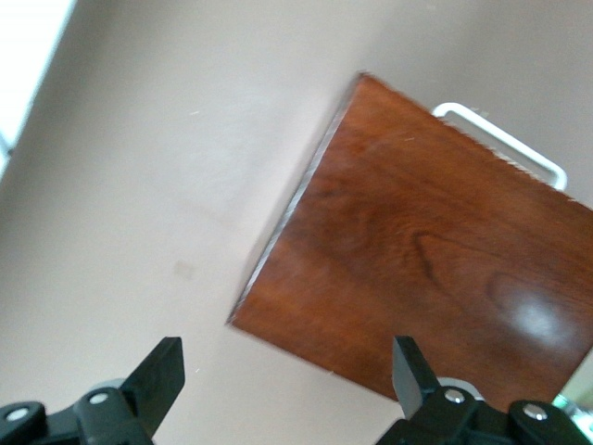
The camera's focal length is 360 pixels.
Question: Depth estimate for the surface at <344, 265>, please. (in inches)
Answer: 13.0 inches

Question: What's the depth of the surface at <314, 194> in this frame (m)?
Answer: 0.316 metres

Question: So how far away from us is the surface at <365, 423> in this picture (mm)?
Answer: 602 millimetres

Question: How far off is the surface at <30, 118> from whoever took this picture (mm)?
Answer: 489 millimetres

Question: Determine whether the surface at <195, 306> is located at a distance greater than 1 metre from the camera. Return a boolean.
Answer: False

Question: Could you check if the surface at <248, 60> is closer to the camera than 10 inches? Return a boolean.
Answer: False

